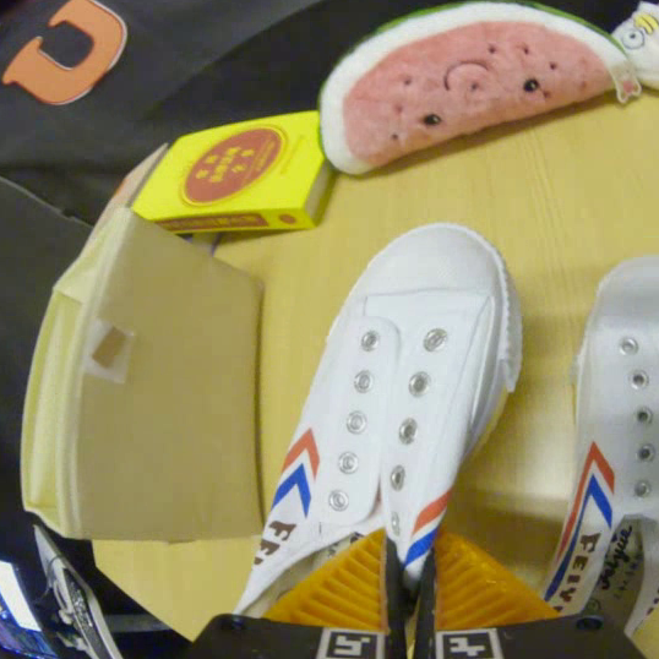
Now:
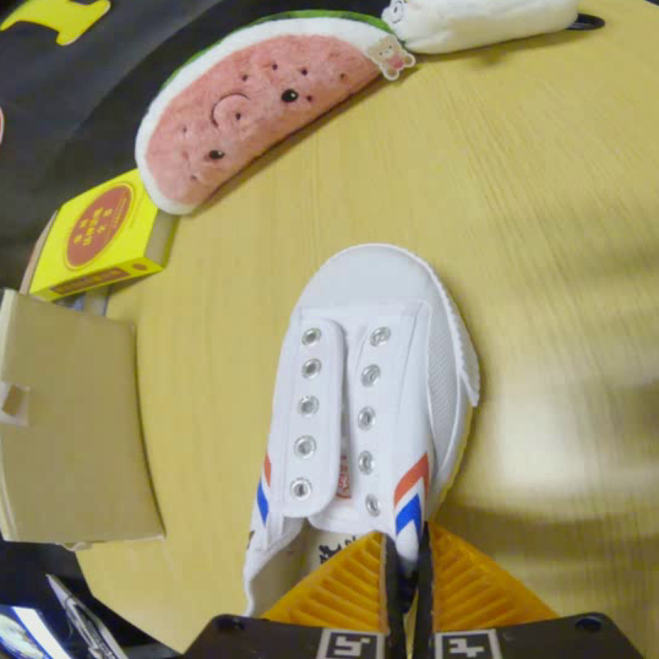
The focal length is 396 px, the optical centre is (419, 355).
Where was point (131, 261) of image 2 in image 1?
[280, 210]
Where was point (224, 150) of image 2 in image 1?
[444, 117]
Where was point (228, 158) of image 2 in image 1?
[442, 127]
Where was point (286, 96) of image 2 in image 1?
[528, 84]
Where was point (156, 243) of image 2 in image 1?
[313, 197]
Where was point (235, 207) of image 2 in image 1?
[429, 180]
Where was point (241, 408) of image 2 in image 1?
hidden
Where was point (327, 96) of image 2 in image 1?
[562, 97]
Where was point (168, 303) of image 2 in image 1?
[322, 266]
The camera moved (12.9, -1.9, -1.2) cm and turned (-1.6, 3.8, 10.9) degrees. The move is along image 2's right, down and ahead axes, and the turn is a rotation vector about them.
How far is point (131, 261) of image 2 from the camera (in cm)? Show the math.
Match in image 1: (280, 210)
Lens distortion: too large to triangulate
Depth ≈ 32.5 cm
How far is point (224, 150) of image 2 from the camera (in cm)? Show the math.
Match in image 1: (444, 117)
Lens distortion: too large to triangulate
Depth ≈ 26.4 cm
